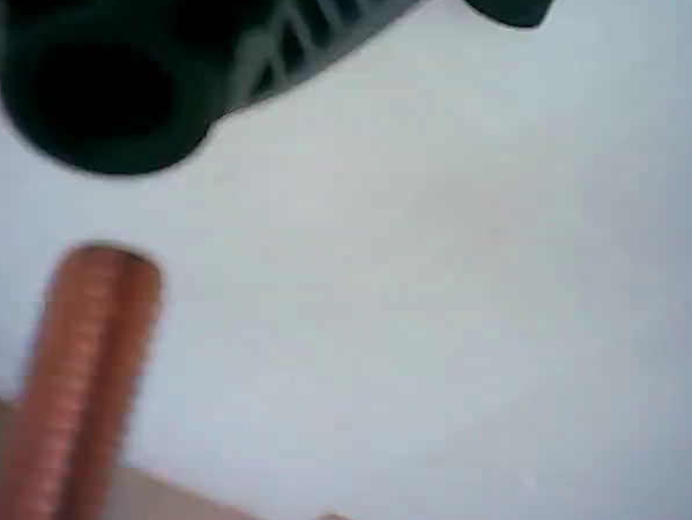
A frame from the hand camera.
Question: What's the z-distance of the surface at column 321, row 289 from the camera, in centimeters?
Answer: 22.8 cm.

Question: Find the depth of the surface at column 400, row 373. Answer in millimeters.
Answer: 242 mm.

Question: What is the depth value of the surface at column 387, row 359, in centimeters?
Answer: 23.6 cm.

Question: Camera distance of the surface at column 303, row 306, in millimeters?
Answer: 229 mm.

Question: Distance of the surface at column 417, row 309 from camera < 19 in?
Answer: Yes.

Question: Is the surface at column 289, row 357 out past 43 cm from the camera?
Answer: No.

